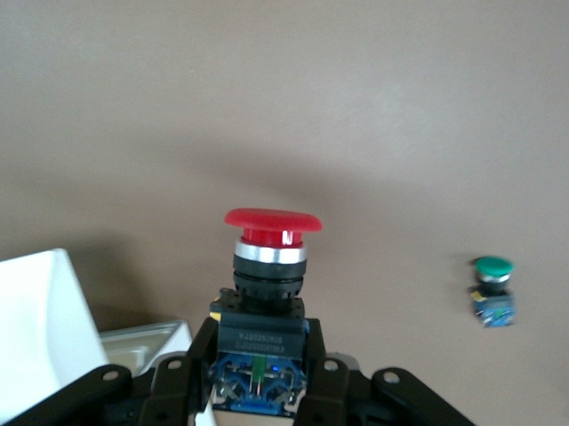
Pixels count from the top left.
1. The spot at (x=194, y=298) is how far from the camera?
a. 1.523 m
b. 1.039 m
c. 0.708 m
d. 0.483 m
d
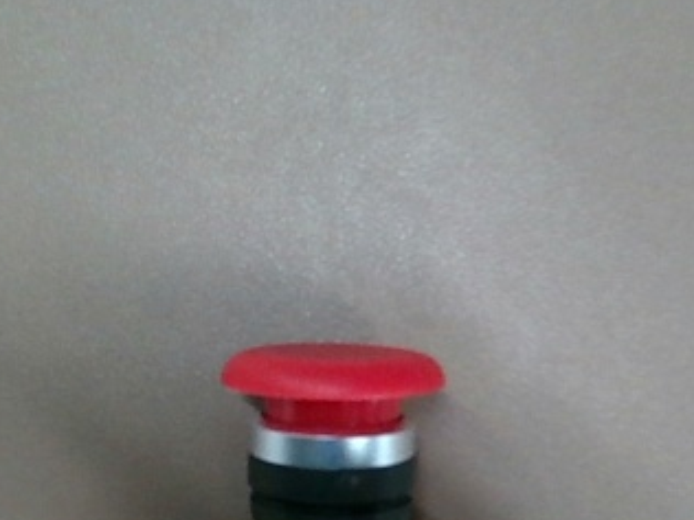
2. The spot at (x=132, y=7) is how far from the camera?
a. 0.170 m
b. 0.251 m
a
